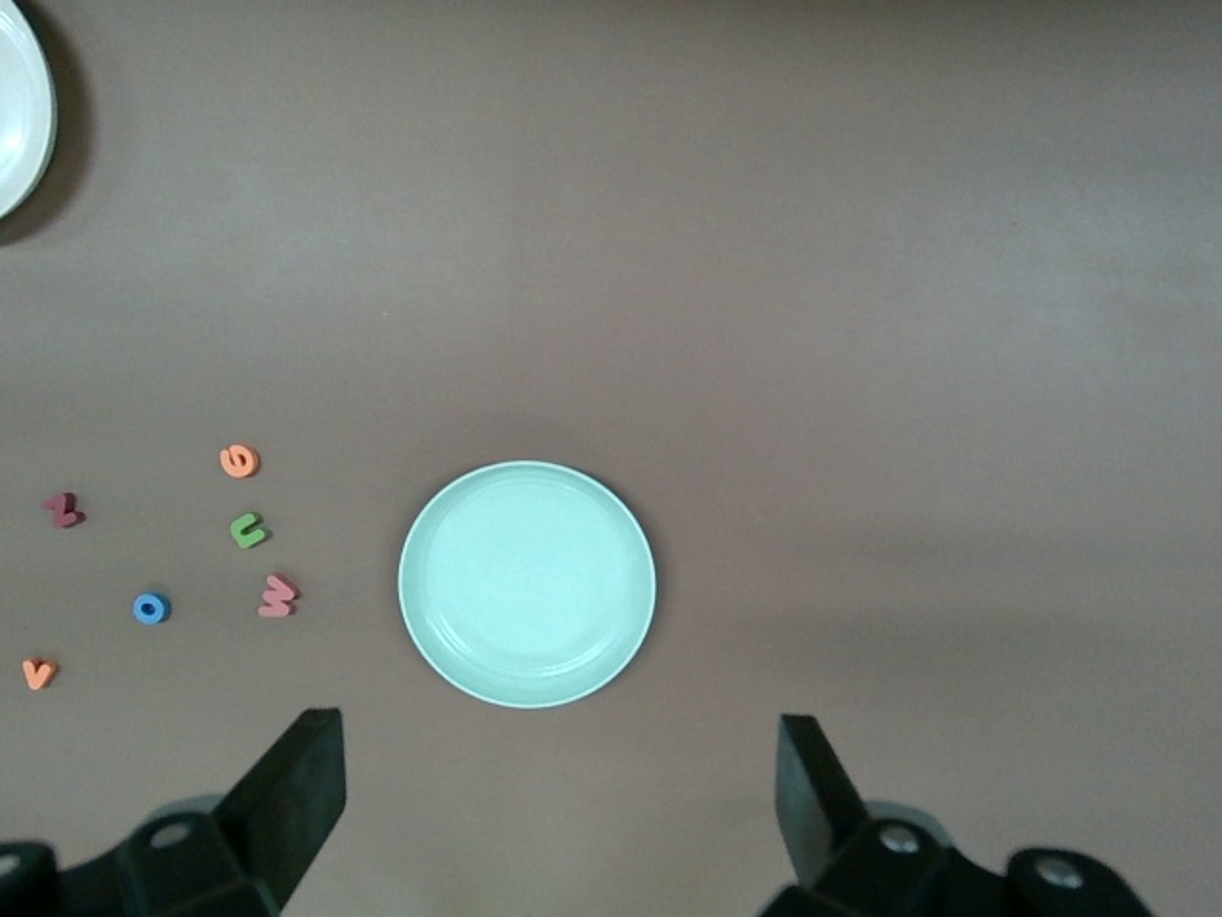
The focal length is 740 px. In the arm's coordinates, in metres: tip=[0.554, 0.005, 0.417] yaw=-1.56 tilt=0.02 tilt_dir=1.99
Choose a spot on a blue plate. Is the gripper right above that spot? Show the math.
Blue plate: at (527, 583)
Going straight down, the gripper lands at: (608, 470)
Offset right in the picture ≈ -0.065 m
Offset up in the picture ≈ -0.089 m
Picture right, in the arm's axes = (cos(yaw), sin(yaw)) = (cos(-1.56), sin(-1.56)) = (0.011, -1.000)
Picture up, in the arm's axes = (-sin(yaw), cos(yaw)) = (1.000, 0.011)
Move = offset right · picture right + offset up · picture up = -0.065 · (0.011, -1.000) + (-0.089) · (1.000, 0.011) = (-0.090, 0.064) m
New position = tip + move = (0.554, 0.005) + (-0.090, 0.064) = (0.464, 0.069) m
Length of the move = √((-0.090)² + 0.064²) = 0.110 m
Lined up (within 0.02 m)? 0.110 ≥ 0.02, so no
